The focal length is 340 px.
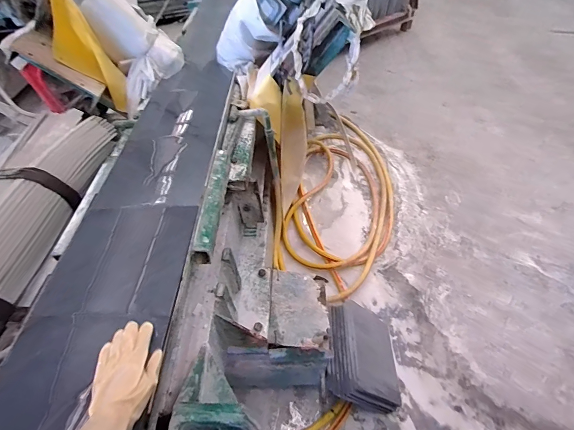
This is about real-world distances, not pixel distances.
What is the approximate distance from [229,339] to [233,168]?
20.23 inches

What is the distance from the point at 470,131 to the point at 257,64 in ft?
5.064

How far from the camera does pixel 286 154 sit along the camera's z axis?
4.801 ft

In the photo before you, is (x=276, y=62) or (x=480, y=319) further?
(x=480, y=319)

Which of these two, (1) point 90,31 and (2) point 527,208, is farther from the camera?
(2) point 527,208

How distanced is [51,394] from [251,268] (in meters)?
0.669

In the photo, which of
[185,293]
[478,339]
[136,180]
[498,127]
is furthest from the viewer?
[498,127]

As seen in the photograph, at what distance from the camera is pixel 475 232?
1.724m

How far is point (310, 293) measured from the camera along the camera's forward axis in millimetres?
1147

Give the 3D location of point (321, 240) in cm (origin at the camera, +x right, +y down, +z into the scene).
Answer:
(17.4, 13.1, 170.9)

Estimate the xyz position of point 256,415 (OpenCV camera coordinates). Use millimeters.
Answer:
(-109, 715, 1198)

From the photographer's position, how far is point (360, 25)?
1.112m

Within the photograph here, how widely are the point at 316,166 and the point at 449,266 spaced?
3.070 ft

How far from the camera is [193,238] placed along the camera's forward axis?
806 millimetres

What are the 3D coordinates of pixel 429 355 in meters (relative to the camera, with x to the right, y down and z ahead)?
(0.571, 0.565, 1.355)

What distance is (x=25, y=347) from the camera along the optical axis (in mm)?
627

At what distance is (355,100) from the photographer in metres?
2.489

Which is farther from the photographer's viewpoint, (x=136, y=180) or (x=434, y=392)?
(x=434, y=392)

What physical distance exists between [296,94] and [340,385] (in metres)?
1.018

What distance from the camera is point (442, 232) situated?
173.7 centimetres

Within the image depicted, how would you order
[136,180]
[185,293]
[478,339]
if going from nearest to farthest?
[185,293] < [136,180] < [478,339]

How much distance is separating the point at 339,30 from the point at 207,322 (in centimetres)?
109.8

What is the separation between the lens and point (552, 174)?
6.323 ft
